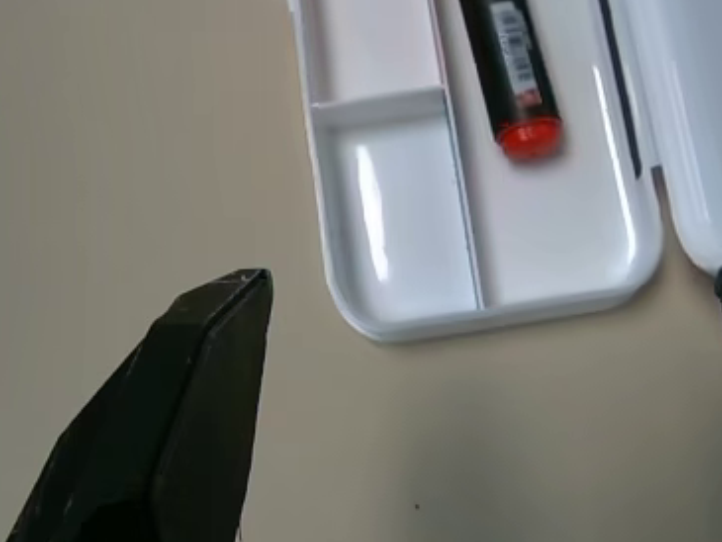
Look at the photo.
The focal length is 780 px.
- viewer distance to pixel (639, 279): 7.6 inches
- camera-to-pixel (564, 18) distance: 8.2 inches
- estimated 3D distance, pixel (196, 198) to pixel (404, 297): 2.6 inches
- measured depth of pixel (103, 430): 3.4 inches
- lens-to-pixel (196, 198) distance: 8.7 inches
